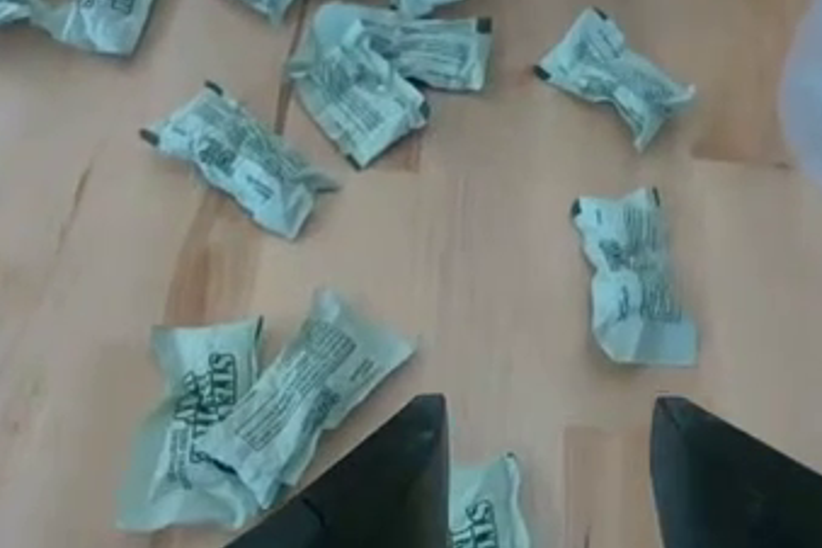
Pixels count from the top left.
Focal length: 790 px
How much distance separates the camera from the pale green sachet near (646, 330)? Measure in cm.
About 22 cm
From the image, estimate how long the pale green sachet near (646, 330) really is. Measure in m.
About 0.05 m
